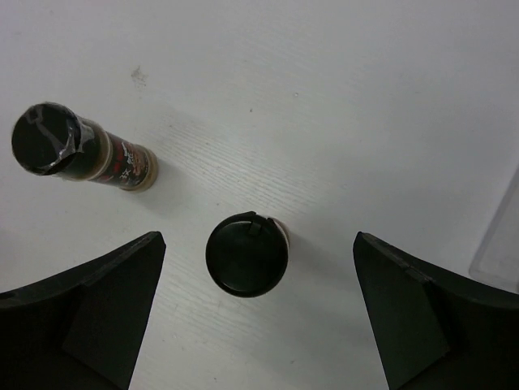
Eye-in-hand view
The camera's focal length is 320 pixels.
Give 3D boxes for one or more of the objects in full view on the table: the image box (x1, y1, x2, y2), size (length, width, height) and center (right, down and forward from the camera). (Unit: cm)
spice bottle: [11, 102, 158, 192]; [4.0, 3.9, 10.4]; [-11.0, -2.6, 22.2] cm

